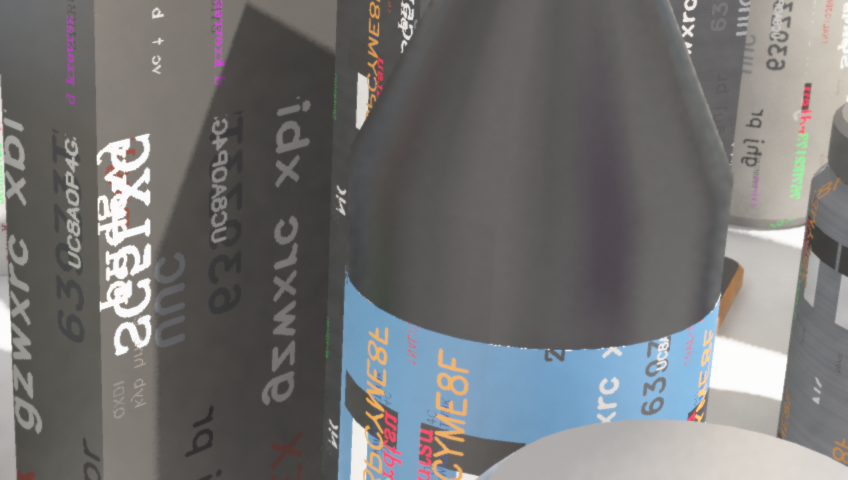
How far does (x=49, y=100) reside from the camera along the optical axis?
1.310 feet

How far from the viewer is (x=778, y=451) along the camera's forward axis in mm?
254

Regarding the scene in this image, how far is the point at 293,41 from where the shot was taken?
1.401 ft

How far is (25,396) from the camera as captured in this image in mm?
437

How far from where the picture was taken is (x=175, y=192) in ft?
1.353

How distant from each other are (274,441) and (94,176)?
103 millimetres

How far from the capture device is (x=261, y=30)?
1.371 ft

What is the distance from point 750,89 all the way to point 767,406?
0.537 feet

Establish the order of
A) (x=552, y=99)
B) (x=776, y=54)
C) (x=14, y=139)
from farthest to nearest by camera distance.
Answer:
(x=776, y=54)
(x=14, y=139)
(x=552, y=99)

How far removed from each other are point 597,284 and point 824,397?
19.9cm

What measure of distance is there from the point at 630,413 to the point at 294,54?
0.173m

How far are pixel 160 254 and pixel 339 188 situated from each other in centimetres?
4.5

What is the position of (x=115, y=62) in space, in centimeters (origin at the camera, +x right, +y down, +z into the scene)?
(-6.8, -3.9, 38.8)

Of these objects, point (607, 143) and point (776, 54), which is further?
point (776, 54)

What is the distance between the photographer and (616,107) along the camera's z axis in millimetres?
273

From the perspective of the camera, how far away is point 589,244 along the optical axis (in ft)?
0.890

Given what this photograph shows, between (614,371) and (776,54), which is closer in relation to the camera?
(614,371)

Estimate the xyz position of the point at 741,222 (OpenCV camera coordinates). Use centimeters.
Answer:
(12.4, -0.7, 68.7)

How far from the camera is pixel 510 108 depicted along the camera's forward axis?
272mm

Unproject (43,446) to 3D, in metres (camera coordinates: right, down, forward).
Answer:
(-0.094, 0.051, 0.437)

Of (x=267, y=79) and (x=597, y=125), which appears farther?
(x=267, y=79)

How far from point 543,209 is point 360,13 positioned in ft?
0.442

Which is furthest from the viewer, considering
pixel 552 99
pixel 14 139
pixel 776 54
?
pixel 776 54
